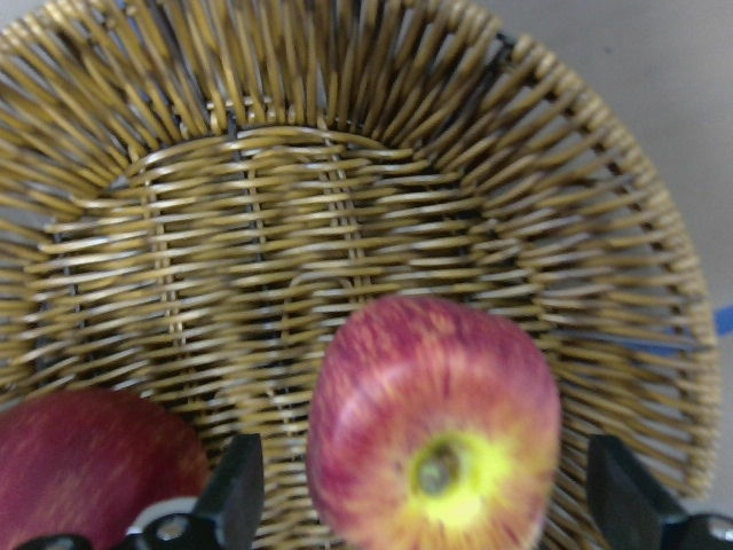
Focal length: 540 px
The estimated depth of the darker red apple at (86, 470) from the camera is 144 mm.
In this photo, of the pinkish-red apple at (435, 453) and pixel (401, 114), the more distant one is pixel (401, 114).
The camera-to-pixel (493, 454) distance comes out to 144 mm.
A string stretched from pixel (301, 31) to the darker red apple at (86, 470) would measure 142 mm.
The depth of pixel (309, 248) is 189 mm.
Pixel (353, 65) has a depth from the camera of 173 mm.
